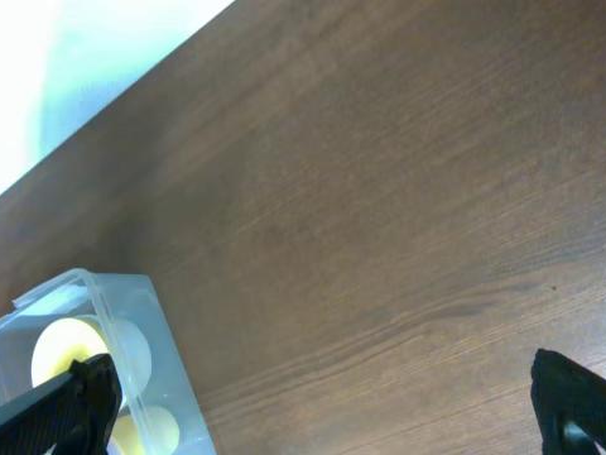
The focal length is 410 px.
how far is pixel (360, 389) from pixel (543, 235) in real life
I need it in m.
0.22m
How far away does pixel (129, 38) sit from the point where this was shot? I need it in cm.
46cm
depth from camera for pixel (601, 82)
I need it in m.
0.33m
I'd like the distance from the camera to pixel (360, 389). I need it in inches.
16in
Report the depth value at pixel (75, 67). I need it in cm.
47cm
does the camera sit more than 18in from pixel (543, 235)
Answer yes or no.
No
